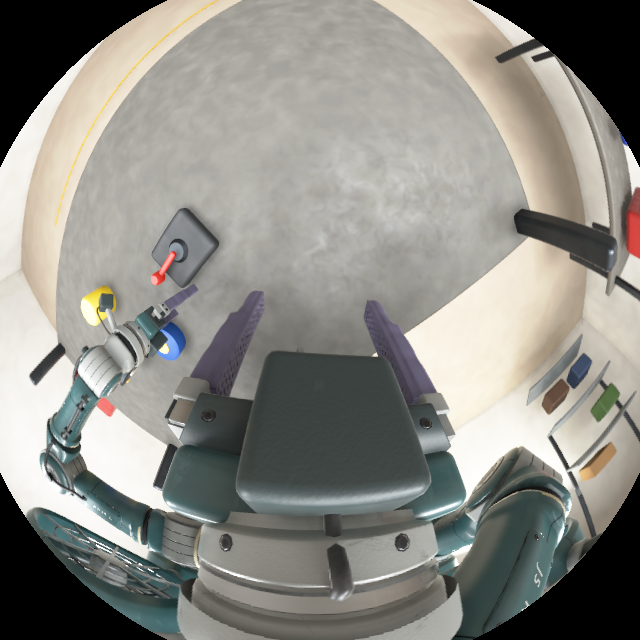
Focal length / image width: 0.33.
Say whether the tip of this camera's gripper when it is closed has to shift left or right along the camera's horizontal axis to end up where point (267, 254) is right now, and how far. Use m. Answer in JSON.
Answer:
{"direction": "left", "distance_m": 0.099}

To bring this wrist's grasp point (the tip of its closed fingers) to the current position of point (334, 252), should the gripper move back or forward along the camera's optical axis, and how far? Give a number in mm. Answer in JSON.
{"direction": "forward", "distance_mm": 230}

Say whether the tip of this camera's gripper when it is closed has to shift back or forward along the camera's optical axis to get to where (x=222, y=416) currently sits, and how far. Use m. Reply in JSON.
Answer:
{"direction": "back", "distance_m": 0.115}

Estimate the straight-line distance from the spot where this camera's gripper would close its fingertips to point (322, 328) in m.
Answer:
0.32

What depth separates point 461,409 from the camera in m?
2.08

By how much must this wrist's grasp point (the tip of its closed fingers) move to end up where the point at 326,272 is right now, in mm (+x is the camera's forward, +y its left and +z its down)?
(250, -17, -82)

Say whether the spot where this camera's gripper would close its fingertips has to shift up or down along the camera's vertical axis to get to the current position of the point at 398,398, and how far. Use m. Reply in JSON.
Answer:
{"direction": "down", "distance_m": 0.028}

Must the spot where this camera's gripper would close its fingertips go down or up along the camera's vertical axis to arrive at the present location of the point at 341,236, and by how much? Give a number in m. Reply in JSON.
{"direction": "up", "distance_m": 0.146}

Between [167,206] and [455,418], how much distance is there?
3170mm

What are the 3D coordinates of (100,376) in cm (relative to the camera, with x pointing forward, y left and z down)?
(15.9, 27.5, 7.1)

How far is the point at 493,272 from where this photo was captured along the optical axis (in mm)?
1226

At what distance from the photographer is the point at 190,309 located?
44.9cm

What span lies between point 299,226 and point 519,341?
2543mm

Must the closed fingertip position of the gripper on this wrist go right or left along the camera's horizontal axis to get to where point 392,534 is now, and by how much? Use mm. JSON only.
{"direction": "right", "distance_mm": 17}

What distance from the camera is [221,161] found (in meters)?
0.29

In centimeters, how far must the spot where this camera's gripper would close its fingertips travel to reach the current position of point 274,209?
27.8

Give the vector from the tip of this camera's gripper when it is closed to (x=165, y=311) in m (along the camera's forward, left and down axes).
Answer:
(0.108, 0.240, -0.001)

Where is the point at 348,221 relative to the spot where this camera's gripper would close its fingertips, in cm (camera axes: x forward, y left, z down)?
(19.9, -5.7, -17.2)

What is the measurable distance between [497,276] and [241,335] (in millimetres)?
1854

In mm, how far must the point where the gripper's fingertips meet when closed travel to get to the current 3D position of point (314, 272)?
263
